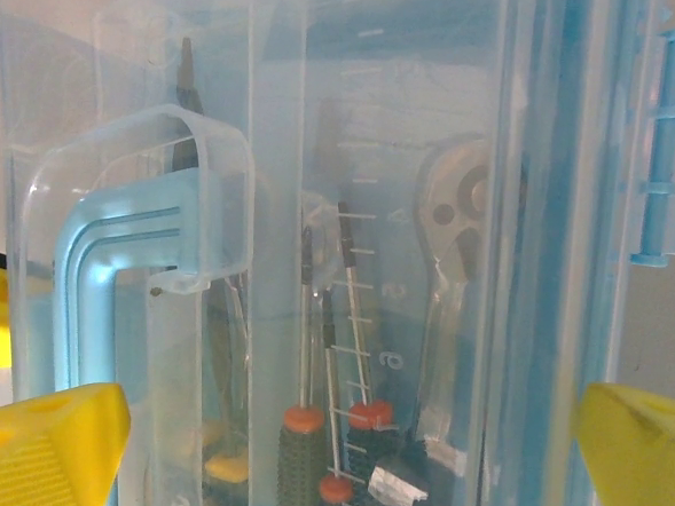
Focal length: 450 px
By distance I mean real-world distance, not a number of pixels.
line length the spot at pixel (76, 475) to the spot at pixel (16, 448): 16 mm
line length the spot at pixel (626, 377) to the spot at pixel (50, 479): 169 mm
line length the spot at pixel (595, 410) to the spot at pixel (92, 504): 98 mm
